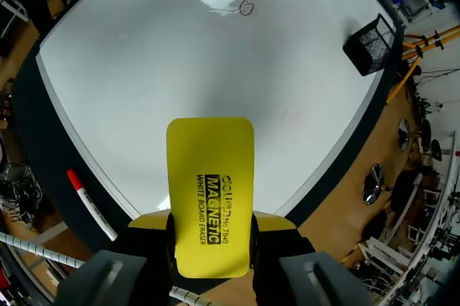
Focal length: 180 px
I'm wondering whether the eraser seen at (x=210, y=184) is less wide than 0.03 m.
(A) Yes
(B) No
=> B
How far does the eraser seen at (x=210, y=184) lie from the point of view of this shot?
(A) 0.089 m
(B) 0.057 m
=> A
